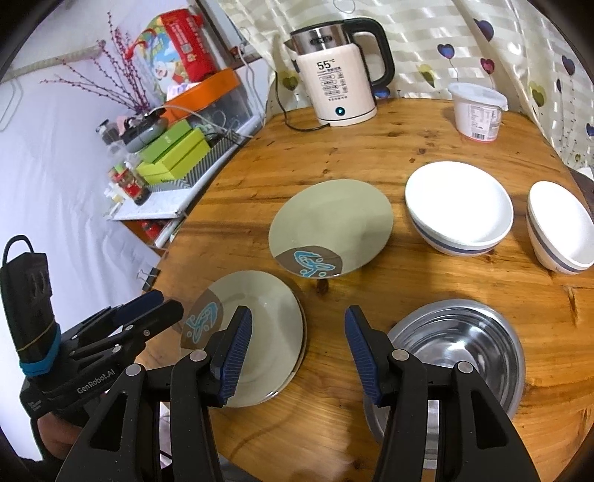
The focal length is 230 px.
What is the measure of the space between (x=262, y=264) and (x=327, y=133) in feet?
1.060

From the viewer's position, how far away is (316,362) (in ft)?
0.634

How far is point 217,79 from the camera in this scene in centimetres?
51.4

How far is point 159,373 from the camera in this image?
64 mm

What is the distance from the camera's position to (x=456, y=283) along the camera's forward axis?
0.597 ft

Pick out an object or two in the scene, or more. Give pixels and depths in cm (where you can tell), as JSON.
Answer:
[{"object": "steel bowl", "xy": [456, 349], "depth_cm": 14.3}, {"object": "white electric kettle", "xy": [339, 82], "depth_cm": 35.2}, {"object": "white tub", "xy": [477, 115]}]

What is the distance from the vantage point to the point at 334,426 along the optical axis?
0.152m

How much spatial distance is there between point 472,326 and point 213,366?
17.9 cm

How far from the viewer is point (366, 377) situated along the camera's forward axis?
7.5 cm

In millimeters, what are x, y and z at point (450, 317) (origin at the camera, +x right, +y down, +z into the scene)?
(118, 51, 140)

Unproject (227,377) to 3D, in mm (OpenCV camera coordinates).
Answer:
(-25, 45, 70)

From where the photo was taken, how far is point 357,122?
1.379 ft

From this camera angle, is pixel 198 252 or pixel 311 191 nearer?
pixel 311 191

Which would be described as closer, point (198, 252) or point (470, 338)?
point (470, 338)

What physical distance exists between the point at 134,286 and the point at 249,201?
104.0 centimetres

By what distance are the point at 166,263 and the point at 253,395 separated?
298 mm

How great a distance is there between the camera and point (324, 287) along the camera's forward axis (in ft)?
0.775

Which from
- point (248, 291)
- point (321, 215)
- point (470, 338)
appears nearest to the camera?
point (470, 338)
